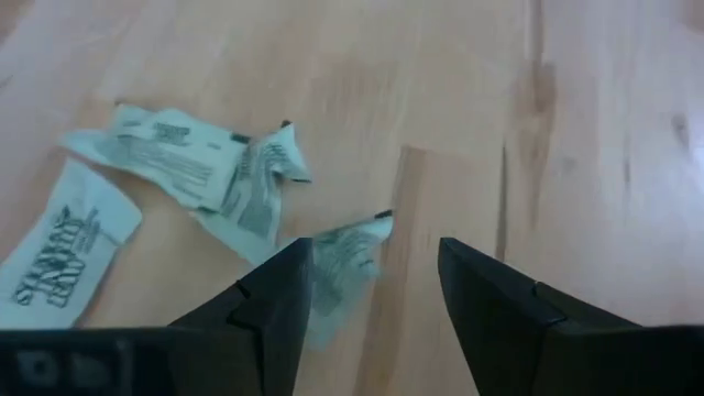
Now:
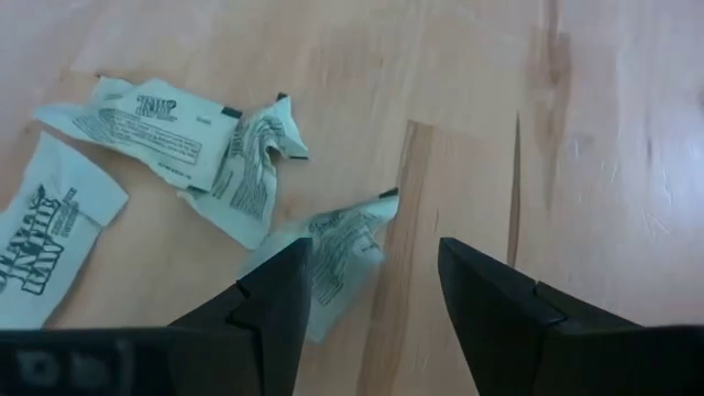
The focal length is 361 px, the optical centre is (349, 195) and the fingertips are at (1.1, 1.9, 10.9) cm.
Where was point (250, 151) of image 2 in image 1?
[257, 174]
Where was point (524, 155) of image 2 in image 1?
[510, 177]
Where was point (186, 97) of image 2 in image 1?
[198, 124]
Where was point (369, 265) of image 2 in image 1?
[365, 280]
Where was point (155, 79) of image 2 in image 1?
[171, 109]
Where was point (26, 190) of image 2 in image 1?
[52, 211]
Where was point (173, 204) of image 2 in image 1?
[184, 223]
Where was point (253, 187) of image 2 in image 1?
[259, 208]
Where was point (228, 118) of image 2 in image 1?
[236, 143]
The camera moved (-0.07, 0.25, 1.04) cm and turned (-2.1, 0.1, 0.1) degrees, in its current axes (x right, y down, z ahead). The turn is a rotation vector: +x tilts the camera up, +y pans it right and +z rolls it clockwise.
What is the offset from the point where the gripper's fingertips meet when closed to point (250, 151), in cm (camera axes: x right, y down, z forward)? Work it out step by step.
In image 1: (257, 174)
Lens distortion: small
With the camera's turn undone = (257, 174) rotated by (2.1, -0.1, -0.1) degrees = (256, 161)
Disparity in y = 161 - 151 = 10 px
Pixels from centre = 161 - 195 = -34 px
Depth = (focal length * move down - pixels from centre * move ahead) / disparity = (361 * 0.25 - (-34) * 1.04) / 10 = (90.25 - (-35.36)) / 10 = 125.61 / 10 = 12.6 cm
Right of the camera = (x - centre x) * depth / focal length = (250 - 349) * 12.6 / 361 = -3.5 cm
Down from the camera = (y - centre y) * depth / focal length = (151 - 195) * 12.6 / 361 = -1.5 cm
Offset = (right, down, depth) - fingertips = (-3.5, -1.5, 12.6) - (1.1, 1.9, 10.9) = (-4.6, -3.4, 1.7) cm
If I closed now, would that point be between the fingertips? no
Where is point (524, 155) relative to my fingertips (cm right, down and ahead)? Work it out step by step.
In image 1: (510, 177)
Lens distortion: small
With the camera's turn undone = (510, 177) rotated by (2.1, -0.1, -0.1) degrees = (510, 163)
Disparity in x = 510 - 524 = -14 px
Pixels from centre = 510 - 349 = 161 px
Depth = (focal length * move right - pixels from centre * move ahead) / disparity = (361 * (-0.07) - 161 * 1.04) / (-14) = (-25.27 - 167.44) / (-14) = -192.71 / (-14) = 13.8 cm
Right of the camera = (x - centre x) * depth / focal length = (524 - 349) * 13.8 / 361 = 6.7 cm
Down from the camera = (y - centre y) * depth / focal length = (155 - 195) * 13.8 / 361 = -1.5 cm
Offset = (right, down, depth) - fingertips = (6.7, -1.5, 13.8) - (1.1, 1.9, 10.9) = (5.6, -3.4, 2.9) cm
If I closed now, would that point be between the fingertips? no
